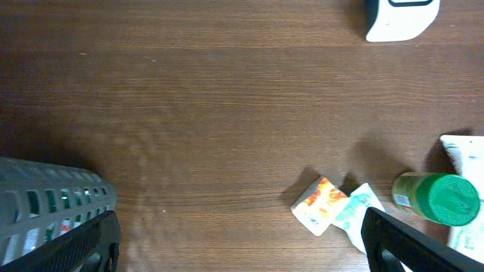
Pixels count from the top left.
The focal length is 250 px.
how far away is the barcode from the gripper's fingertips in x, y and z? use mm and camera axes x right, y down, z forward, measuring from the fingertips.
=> (242, 63, 270)
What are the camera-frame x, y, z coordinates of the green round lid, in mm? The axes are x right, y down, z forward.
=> (266, 77, 314)
